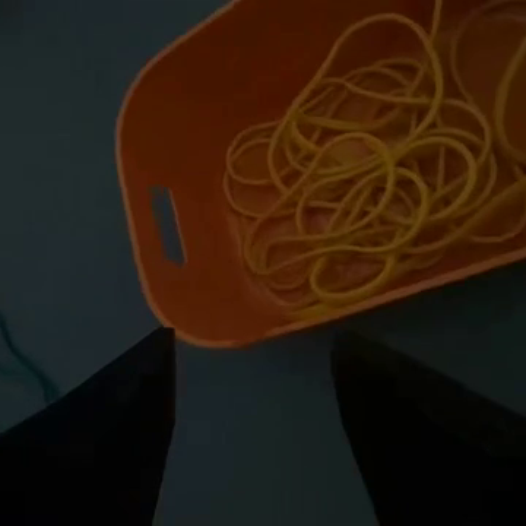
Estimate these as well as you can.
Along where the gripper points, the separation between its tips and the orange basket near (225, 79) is 91 mm.
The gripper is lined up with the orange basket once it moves 7 mm left and 59 mm up.
